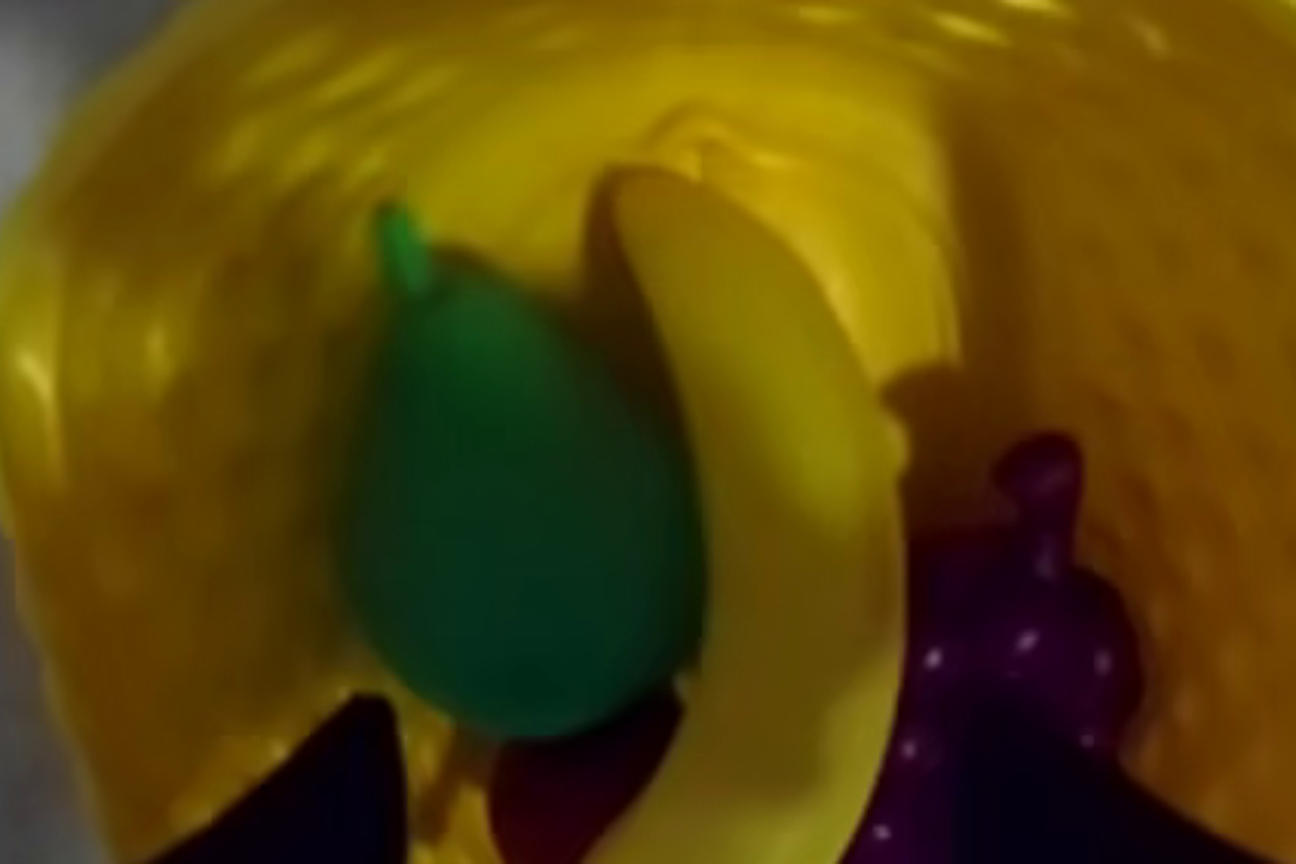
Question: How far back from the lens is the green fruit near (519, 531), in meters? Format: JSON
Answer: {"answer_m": 0.192}

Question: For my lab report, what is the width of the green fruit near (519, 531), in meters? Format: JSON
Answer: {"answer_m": 0.060}

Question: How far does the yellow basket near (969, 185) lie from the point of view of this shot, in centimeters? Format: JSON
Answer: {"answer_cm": 21.3}

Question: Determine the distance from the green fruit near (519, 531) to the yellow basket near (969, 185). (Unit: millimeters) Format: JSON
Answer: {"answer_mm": 102}

